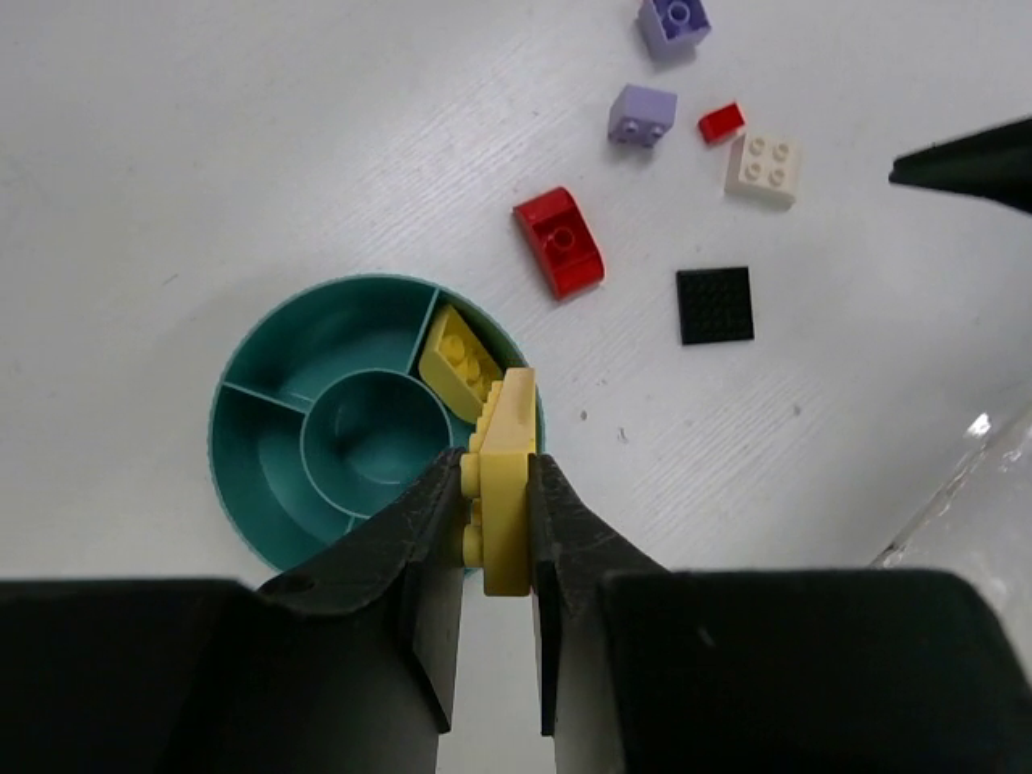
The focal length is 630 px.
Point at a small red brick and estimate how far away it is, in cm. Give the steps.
Pixel: (721, 121)
Opposite edges: (700, 135), (742, 114)
Apparent size = √((742 - 700)² + (135 - 114)²) = 47 px
True size ≈ 2.9 cm
Distance from the camera = focal length × true size / apparent size = 630 × 2.9 / 47 = 38.9 cm
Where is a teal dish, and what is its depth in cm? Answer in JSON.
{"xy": [244, 486], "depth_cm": 29.6}
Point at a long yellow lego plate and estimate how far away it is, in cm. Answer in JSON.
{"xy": [511, 486], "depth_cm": 12.6}
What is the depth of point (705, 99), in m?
0.401
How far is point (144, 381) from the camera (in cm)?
35.3
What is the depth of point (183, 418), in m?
0.356
